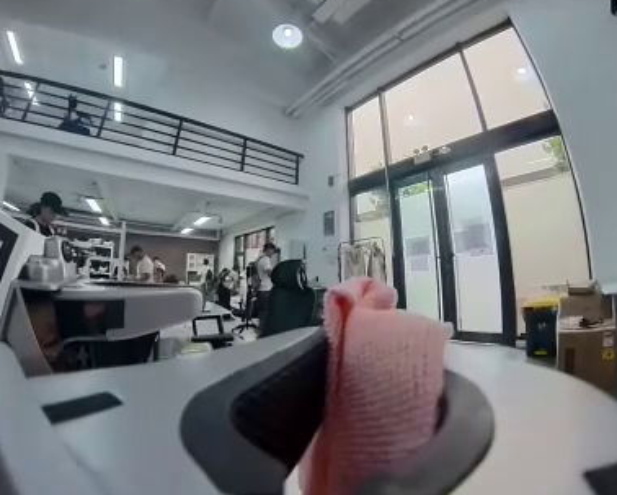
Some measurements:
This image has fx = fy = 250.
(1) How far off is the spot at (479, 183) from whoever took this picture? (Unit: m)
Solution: Close to 2.648 m.
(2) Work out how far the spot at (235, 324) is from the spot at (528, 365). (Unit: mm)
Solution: Best guess: 5131 mm.
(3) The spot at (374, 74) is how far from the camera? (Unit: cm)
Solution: Roughly 358.3 cm.
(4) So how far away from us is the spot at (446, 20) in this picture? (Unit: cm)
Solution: It's 239.1 cm away.
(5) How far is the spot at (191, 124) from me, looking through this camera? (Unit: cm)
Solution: 399.4 cm.
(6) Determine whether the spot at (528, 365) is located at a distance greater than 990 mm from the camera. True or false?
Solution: true
